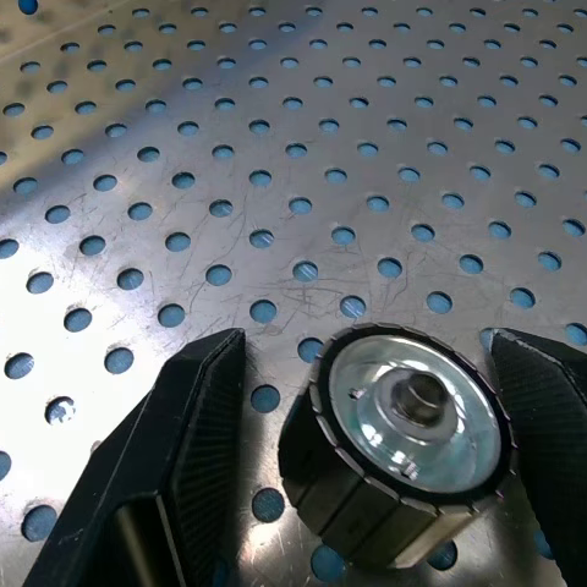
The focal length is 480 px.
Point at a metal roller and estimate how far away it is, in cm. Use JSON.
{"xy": [398, 446], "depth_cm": 7.5}
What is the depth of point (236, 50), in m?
0.166
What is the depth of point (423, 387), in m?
0.079
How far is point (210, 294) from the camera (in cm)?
11.6
